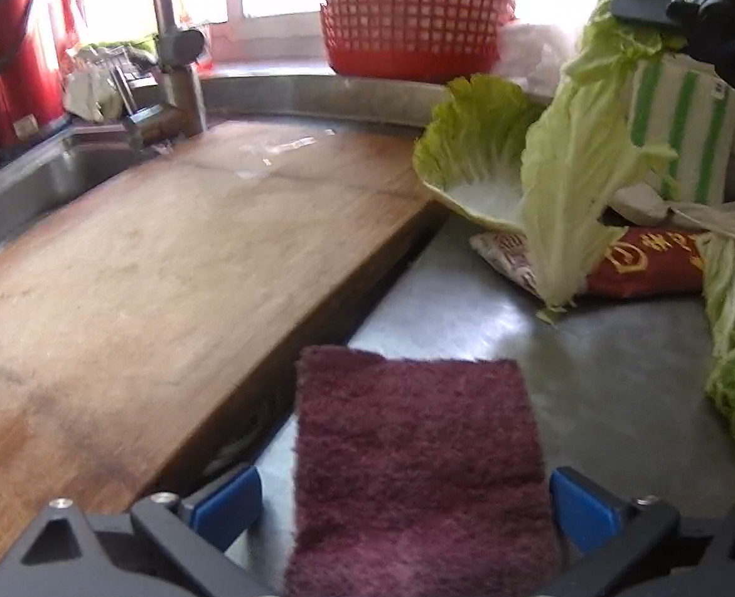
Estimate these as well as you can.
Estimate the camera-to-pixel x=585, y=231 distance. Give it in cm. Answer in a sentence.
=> From the lens, pixel x=585, y=231 is about 17.7 cm away.
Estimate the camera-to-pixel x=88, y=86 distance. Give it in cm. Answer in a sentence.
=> From the lens, pixel x=88, y=86 is about 38.8 cm away.
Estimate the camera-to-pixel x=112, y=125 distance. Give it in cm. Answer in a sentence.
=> From the lens, pixel x=112, y=125 is about 55.3 cm away.
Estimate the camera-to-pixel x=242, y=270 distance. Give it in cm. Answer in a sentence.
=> From the lens, pixel x=242, y=270 is about 21.1 cm away.
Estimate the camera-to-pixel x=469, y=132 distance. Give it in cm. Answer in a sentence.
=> From the lens, pixel x=469, y=132 is about 30.2 cm away.
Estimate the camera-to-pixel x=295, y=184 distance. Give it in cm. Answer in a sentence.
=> From the lens, pixel x=295, y=184 is about 28.7 cm away.
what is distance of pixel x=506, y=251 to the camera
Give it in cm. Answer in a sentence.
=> The range from the camera to pixel x=506, y=251 is 22.3 cm.
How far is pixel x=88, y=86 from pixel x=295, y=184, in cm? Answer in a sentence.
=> Pixel x=88, y=86 and pixel x=295, y=184 are 30.6 cm apart.
